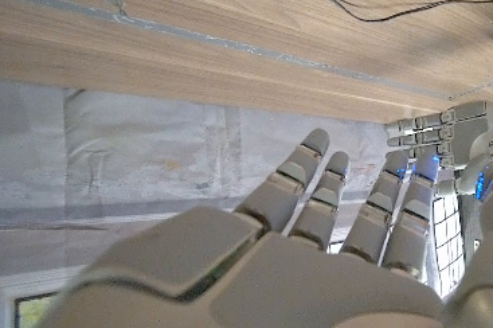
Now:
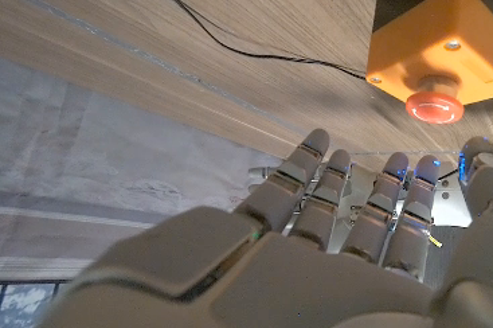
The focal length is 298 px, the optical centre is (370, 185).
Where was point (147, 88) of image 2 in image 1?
[281, 89]
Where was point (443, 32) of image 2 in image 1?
out of view
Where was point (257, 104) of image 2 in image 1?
[372, 71]
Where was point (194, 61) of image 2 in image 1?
[325, 47]
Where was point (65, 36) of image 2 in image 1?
[230, 64]
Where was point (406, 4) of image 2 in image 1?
out of view
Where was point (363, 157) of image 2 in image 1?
[467, 96]
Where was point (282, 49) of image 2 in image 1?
[407, 2]
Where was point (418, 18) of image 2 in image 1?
out of view
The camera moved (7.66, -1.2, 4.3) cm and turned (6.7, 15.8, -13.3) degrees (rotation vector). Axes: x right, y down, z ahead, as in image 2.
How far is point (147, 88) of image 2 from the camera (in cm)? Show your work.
In image 1: (281, 89)
Lens distortion: small, but non-square pixels can throw off triangulation
Depth ~ 48.2 cm
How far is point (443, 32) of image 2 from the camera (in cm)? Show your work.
In image 1: out of view, so can't triangulate
Depth ~ 16.7 cm
